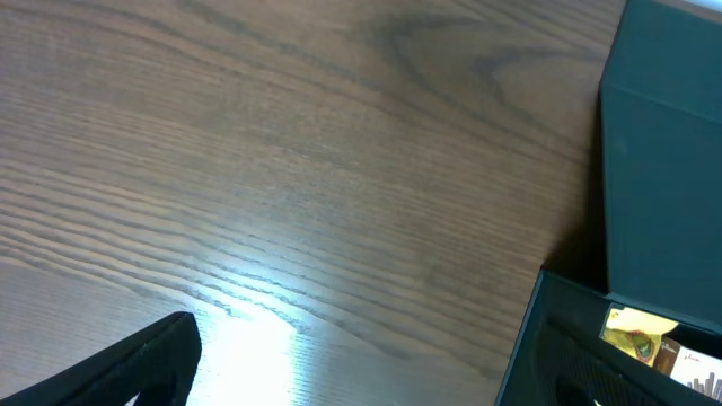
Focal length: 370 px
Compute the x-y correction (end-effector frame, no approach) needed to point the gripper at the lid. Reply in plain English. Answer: Just 25.2 centimetres to the right and 3.8 centimetres up.
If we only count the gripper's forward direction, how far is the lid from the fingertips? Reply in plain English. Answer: Approximately 25.4 centimetres.
